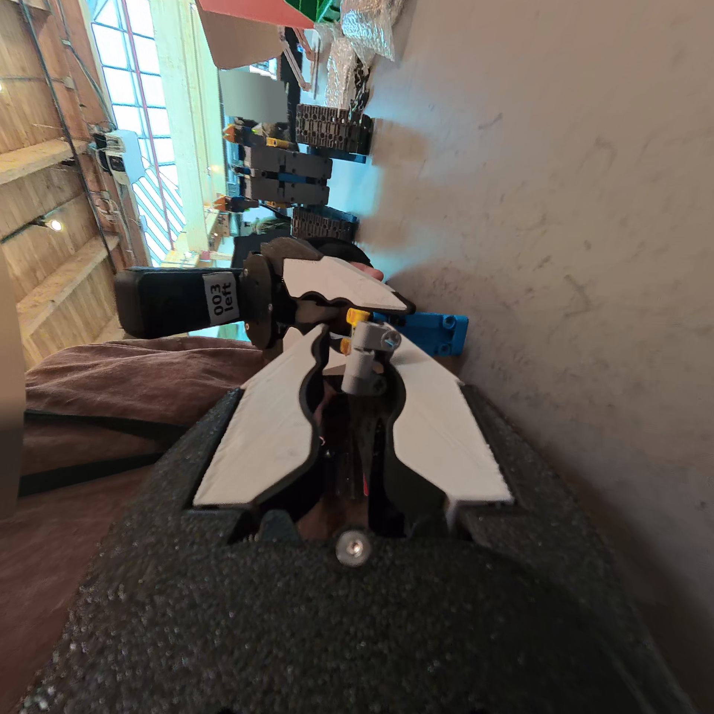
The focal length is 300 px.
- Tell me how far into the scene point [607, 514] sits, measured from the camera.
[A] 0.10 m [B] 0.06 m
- A
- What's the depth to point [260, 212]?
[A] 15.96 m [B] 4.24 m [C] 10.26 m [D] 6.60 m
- B
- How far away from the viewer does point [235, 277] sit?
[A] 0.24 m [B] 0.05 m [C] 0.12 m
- A
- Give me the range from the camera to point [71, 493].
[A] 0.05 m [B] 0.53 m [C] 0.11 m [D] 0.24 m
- D
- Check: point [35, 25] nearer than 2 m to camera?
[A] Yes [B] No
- B
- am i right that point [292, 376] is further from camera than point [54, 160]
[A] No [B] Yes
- A
